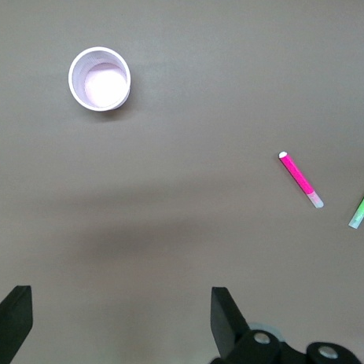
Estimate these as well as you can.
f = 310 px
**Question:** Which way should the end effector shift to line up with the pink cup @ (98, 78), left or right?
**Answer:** left

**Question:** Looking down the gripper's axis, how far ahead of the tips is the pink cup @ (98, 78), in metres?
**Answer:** 0.372 metres

